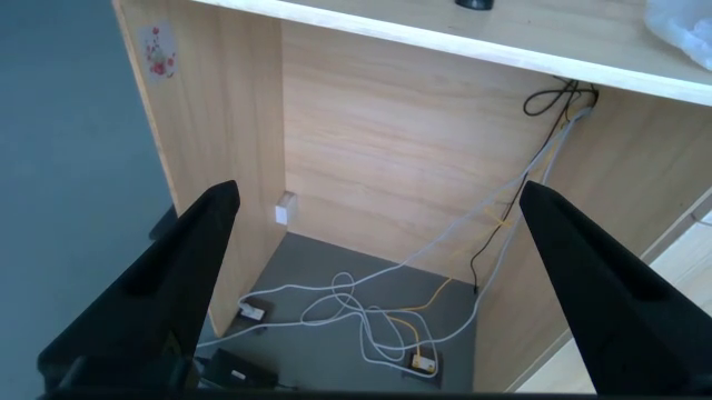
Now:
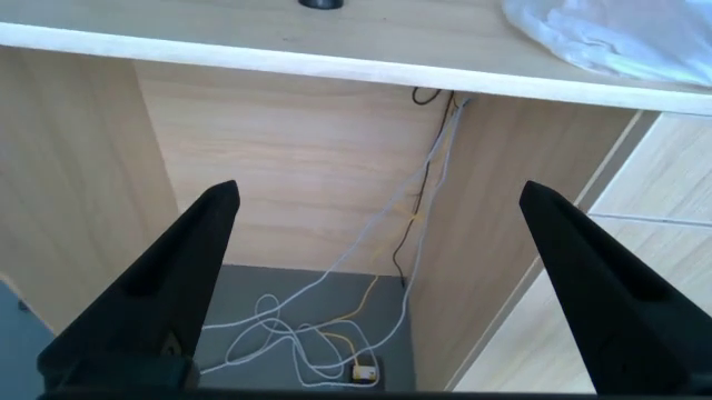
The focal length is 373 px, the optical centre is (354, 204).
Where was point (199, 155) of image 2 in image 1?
[315, 133]
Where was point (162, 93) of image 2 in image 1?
[299, 75]
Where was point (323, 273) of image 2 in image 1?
[397, 264]
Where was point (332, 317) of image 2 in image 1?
[400, 306]
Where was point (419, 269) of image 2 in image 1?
[496, 279]
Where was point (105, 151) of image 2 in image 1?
[249, 115]
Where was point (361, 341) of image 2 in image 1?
[424, 334]
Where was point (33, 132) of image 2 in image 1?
[212, 89]
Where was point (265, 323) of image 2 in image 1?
[339, 297]
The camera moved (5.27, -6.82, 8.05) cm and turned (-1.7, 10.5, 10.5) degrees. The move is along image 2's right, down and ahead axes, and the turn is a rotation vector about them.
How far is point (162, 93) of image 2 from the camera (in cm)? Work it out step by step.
Same point in image 1: (299, 75)
Lens distortion: small
Corrected for the turn = (299, 75) rotated by (1.7, -10.5, -10.5) degrees = (200, 75)
Disparity in x = 200 - 162 = 38 px
Pixels from centre = 200 - 354 = -154 px
Depth = (focal length · move right - pixels from centre · move ahead) / disparity = (373 · 5.27 - (-154) · 8.05) / 38 = (1965.71 - (-1239.7)) / 38 = 3205.41 / 38 = 84.4 cm
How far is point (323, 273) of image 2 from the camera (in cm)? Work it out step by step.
Same point in image 1: (397, 264)
Lens distortion: small
Corrected for the turn = (397, 264) rotated by (1.7, -10.5, -10.5) degrees = (338, 250)
Disparity in y = 250 - 273 = -23 px
Pixels from centre = 250 - 204 = 46 px
Depth = (focal length · move down - pixels from centre · move ahead) / disparity = (373 · (-6.82) - 46 · 8.05) / (-23) = (-2543.86 - 370.3) / (-23) = -2914.16 / (-23) = 126.7 cm
